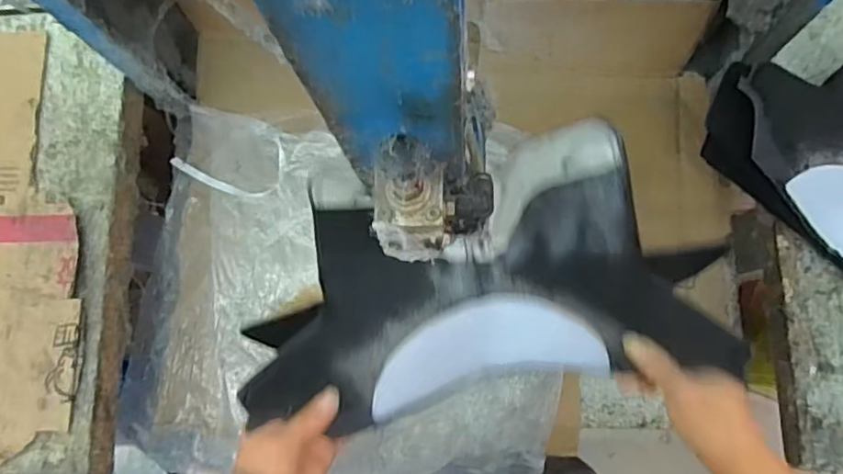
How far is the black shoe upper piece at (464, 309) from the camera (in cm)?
43.4
